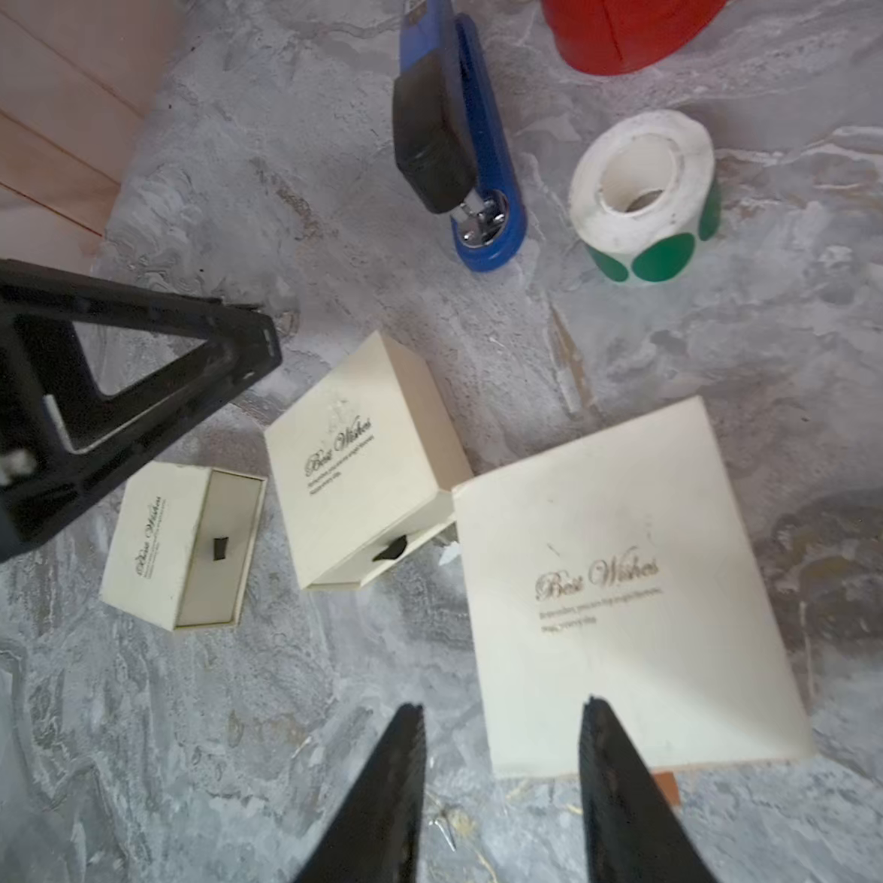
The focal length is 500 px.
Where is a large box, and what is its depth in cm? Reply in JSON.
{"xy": [618, 577], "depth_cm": 15.6}
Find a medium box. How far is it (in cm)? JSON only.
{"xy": [361, 468], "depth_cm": 21.6}
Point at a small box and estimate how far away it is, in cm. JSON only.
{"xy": [158, 538], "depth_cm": 27.6}
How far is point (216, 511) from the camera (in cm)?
27.4
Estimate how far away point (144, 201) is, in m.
0.456
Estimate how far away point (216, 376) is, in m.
0.136
